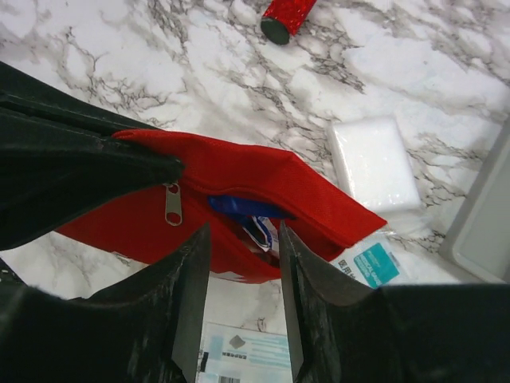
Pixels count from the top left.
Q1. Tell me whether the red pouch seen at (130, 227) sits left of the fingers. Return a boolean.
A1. True

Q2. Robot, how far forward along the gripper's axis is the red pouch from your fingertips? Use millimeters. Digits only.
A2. 11

